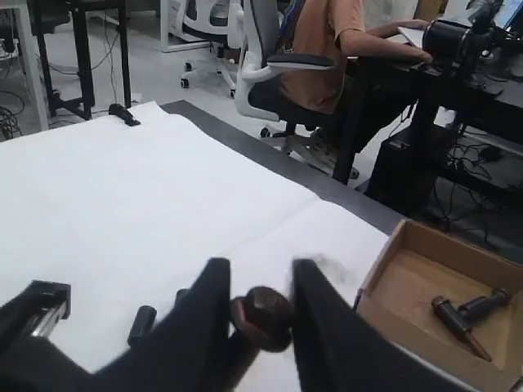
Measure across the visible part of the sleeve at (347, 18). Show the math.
Actual span ≈ 10.7 cm
Edge pixels: (331, 20), (362, 18)
Apparent span = sqrt((362 - 331)^2 + (20 - 18)^2) = 31 px
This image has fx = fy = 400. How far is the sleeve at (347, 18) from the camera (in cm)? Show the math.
Distance = focal length * actual span / apparent span = 400 * 10.7 / 31 = 138.1 cm
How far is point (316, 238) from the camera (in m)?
0.517
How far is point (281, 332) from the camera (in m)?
0.105
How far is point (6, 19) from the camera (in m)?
1.928
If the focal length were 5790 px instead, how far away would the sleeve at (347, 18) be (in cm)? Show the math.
Distance = focal length * actual span / apparent span = 5790 * 10.7 / 31 = 1998.5 cm
